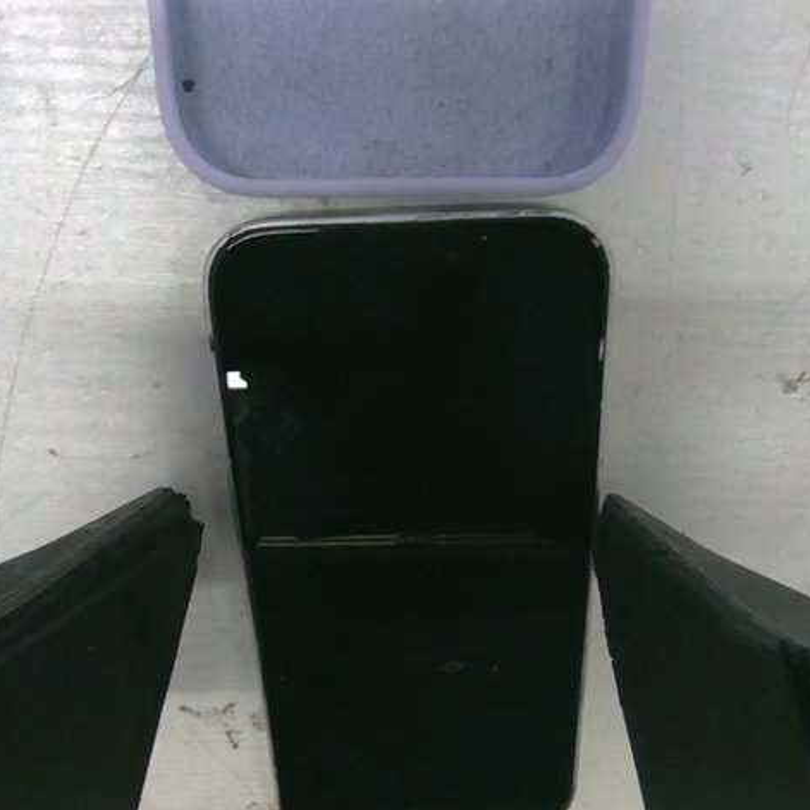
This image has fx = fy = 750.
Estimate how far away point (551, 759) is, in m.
0.175
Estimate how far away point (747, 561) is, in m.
0.165
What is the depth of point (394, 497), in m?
0.147
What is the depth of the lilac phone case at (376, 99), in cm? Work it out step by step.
Physical size ≈ 7.6 cm
Edges: (159, 99), (638, 99)
Apparent size = 638 - 159 = 479 px
Depth = focal length * physical size / apparent size = 750 * 7.6 / 479 = 11.9 cm
